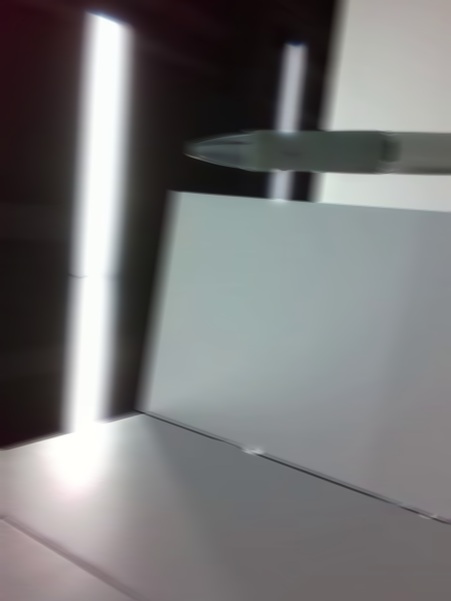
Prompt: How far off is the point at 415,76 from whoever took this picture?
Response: The camera is separated from the point at 415,76 by 3.06 metres.

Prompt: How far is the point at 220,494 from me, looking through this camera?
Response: The estimated depth of the point at 220,494 from the camera is 0.85 metres.

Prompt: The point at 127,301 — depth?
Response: Looking through the camera, the point at 127,301 is about 3.88 metres away.

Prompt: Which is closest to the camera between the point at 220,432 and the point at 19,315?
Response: From the camera's viewpoint, the closer of the point at 220,432 and the point at 19,315 is the point at 220,432.

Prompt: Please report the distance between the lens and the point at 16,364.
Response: From the look of it, the point at 16,364 is 3.38 metres from the camera.

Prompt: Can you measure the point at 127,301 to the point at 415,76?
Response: In the real scene, the point at 127,301 and the point at 415,76 are separated by 2.03 metres, point to point.

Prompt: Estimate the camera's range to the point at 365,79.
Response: Relative to the camera, the point at 365,79 sits at a depth of 3.22 metres.

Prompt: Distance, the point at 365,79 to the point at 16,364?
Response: The distance of the point at 365,79 from the point at 16,364 is about 2.34 metres.

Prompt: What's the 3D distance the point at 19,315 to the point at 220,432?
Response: The Euclidean distance from the point at 19,315 to the point at 220,432 measures 2.50 metres.

